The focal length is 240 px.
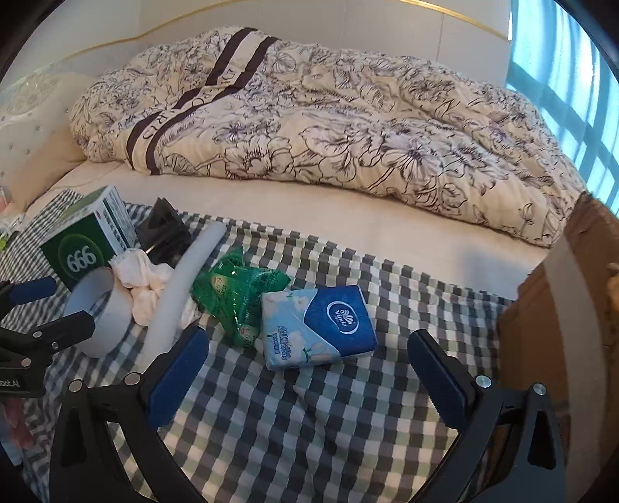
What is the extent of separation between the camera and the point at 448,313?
180 millimetres

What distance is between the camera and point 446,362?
0.247ft

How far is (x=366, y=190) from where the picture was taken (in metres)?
0.31

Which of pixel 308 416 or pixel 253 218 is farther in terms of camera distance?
pixel 253 218

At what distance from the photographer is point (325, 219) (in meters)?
0.28

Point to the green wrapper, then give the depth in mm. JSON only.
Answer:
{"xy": [236, 293], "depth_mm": 165}

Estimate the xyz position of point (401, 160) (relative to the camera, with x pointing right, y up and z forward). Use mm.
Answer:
(116, 125, 268)

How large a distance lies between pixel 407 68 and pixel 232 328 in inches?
26.29

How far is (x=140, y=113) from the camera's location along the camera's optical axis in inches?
16.15

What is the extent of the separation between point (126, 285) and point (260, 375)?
5.24 inches

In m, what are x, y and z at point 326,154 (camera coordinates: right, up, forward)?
(0.023, 0.135, 0.288)

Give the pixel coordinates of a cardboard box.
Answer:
(560, 329)

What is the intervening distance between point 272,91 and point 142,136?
1.163 feet

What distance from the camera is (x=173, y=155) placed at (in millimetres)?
341

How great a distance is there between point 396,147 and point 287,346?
0.27m

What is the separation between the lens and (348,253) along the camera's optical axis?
217 mm

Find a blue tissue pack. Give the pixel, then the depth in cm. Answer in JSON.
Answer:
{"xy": [317, 325], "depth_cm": 15.1}

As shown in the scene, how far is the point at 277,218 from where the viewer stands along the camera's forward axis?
277 millimetres

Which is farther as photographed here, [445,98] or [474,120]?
[445,98]

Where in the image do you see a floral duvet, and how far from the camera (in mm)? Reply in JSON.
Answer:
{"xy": [309, 115], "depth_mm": 327}

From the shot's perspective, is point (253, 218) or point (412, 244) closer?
point (412, 244)
